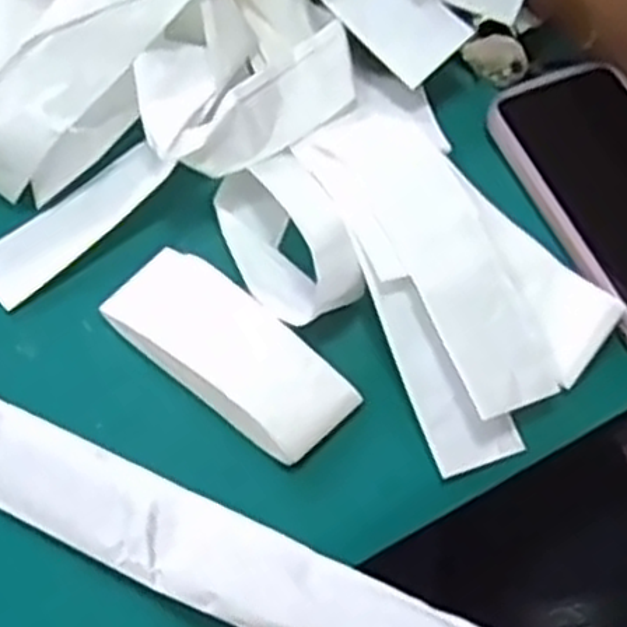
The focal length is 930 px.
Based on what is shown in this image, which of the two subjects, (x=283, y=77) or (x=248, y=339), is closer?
(x=248, y=339)

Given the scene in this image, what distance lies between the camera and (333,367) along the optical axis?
435 millimetres

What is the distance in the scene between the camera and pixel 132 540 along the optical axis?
37.7 centimetres

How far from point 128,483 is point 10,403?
0.230 ft

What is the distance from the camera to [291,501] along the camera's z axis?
40.8cm

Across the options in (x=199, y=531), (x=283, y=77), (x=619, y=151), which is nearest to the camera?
(x=199, y=531)

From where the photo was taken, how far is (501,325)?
0.44 metres

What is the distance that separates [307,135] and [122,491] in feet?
0.70

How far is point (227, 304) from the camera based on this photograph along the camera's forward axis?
43.9 cm

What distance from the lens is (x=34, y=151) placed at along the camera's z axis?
455 mm

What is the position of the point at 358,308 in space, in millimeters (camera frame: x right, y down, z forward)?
(20, -1, 449)

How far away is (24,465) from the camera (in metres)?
0.39

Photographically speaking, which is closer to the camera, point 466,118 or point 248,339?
point 248,339

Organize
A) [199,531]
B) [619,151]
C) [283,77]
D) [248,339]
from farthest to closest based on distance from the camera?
1. [619,151]
2. [283,77]
3. [248,339]
4. [199,531]

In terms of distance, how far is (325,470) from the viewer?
1.370 feet

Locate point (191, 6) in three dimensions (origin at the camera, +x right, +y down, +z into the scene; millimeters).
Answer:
(-63, -152, 493)

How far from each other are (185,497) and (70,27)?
23.2 centimetres

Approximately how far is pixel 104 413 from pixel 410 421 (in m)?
0.14

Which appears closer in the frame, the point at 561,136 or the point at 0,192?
the point at 0,192

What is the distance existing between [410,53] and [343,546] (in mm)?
264

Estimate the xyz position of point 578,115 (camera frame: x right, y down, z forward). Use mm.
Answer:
(145, -106, 557)

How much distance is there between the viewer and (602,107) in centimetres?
54.9

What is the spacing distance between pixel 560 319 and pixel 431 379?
70 millimetres
